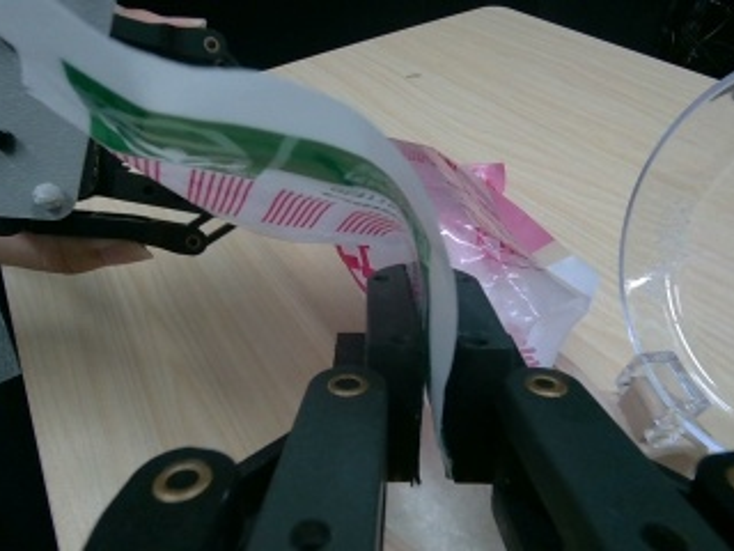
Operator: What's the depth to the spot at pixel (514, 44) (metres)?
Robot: 0.540 m.
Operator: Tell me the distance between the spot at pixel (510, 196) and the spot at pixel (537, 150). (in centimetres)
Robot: 6.7 cm.
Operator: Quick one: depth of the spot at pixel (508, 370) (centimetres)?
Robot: 7.6 cm.
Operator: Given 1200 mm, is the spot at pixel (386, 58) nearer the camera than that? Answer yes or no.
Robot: Yes.
